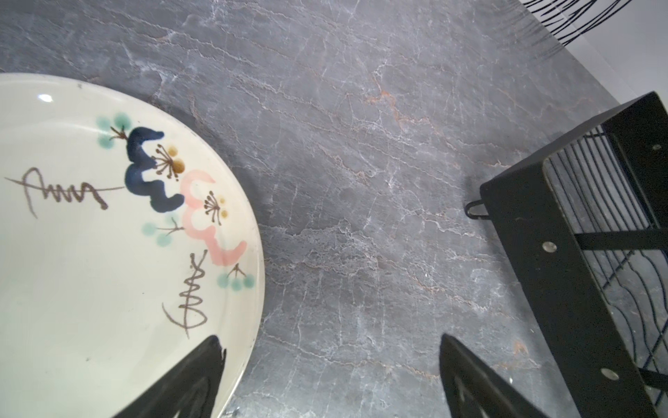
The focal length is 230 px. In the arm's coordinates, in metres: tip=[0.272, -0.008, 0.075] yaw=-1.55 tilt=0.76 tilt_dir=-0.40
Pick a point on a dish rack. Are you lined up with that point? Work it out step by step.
Dish rack: at (576, 205)
Going straight down, the gripper lands at: (295, 311)
Offset right in the image ≈ 0.337 m
Offset up in the image ≈ 0.092 m
Image right, in the arm's axes = (cos(yaw), sin(yaw)) = (cos(-1.55), sin(-1.55)) = (0.021, -1.000)
Image up, in the arm's axes = (-sin(yaw), cos(yaw)) = (1.000, 0.021)
Move = offset right × image right + offset up × image up = 0.337 × (0.021, -1.000) + 0.092 × (1.000, 0.021) = (0.099, -0.335) m
New position = tip + move = (0.272, -0.008) + (0.099, -0.335) = (0.371, -0.343) m
Distance to move = √(0.099² + (-0.335)²) = 0.349 m
Lined up (within 0.02 m)? 0.349 ≥ 0.02, so no
